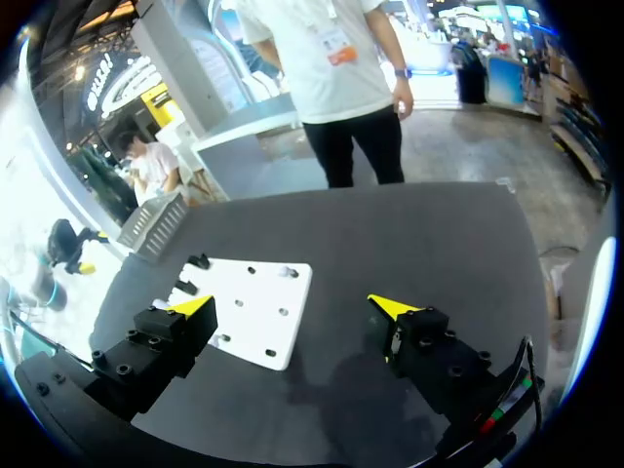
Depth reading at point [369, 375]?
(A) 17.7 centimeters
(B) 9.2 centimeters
(A)
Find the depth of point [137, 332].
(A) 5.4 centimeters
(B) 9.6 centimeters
(A)
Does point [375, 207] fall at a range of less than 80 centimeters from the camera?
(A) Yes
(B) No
(A)
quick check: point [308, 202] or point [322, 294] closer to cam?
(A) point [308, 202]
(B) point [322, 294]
(B)
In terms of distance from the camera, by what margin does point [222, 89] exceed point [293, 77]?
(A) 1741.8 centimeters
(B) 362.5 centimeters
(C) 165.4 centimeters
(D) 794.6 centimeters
(C)
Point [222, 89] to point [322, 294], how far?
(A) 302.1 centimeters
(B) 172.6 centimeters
(A)
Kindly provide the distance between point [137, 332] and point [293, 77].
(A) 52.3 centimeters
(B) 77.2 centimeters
(B)
